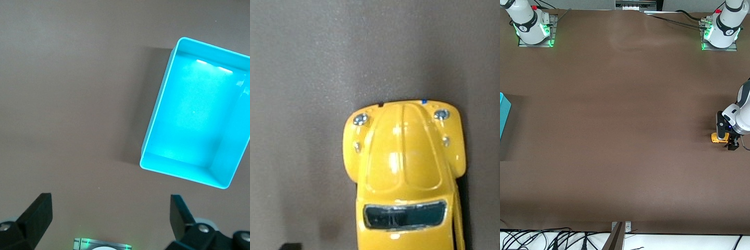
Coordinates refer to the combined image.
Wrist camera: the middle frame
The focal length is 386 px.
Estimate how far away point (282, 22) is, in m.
0.155
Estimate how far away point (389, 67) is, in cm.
15.6
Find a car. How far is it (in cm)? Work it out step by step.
Location: (407, 218)
Edge pixels: (357, 225), (462, 219)
Apparent span = sqrt((462 - 357)^2 + (225 - 219)^2) = 105 px
Physical span: about 3.9 cm
Distance from the camera = focal length * physical span / apparent span = 386 * 3.9 / 105 = 14.3 cm
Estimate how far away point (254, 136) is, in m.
0.162
